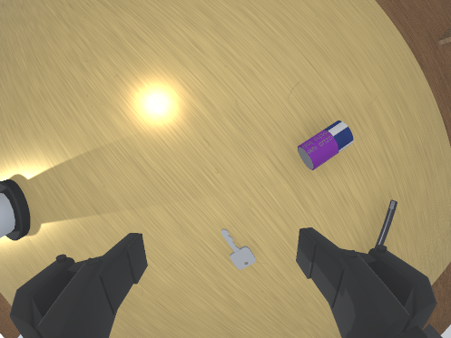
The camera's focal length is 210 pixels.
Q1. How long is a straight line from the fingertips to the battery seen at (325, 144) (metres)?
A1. 0.131 metres

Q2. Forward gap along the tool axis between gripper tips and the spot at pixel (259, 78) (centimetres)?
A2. 10.1 centimetres

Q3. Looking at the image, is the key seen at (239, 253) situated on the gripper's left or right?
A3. Right

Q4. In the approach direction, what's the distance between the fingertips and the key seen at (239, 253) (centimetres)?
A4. 10.3 centimetres

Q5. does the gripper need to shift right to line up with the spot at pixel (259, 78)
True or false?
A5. True

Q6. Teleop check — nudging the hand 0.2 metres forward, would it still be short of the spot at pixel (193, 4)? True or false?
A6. False

